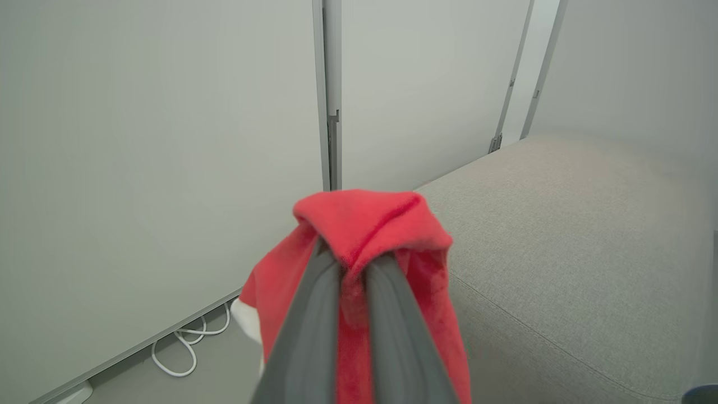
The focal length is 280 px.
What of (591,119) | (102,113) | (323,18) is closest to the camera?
(102,113)

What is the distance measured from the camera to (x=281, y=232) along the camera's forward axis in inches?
30.75

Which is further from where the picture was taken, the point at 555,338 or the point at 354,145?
the point at 354,145

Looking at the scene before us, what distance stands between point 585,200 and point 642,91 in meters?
0.76

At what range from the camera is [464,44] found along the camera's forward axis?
37.96 inches

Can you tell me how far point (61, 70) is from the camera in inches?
14.80

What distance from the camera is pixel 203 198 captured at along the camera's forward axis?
59.5 cm

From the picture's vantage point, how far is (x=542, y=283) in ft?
1.36

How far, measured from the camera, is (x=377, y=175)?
0.97 metres

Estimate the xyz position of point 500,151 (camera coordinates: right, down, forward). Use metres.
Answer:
(0.468, -0.140, 0.908)

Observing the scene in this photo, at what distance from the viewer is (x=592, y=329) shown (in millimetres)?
353

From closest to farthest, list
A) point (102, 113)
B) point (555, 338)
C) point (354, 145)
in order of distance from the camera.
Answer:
point (555, 338) → point (102, 113) → point (354, 145)

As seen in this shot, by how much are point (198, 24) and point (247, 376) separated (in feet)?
2.45

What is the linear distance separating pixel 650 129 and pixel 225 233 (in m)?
1.49

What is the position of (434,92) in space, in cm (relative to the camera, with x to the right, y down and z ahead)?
(26.7, -36.3, 97.7)

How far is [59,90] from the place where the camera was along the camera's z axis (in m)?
0.38

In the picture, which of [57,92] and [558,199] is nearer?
[57,92]

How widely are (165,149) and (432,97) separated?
0.83m

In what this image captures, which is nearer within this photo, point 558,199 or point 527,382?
point 527,382

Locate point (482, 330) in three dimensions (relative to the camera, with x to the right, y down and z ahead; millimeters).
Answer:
(187, 207, 413)

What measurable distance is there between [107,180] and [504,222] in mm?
732

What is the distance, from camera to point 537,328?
37.3 centimetres

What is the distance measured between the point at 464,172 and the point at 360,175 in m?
0.33
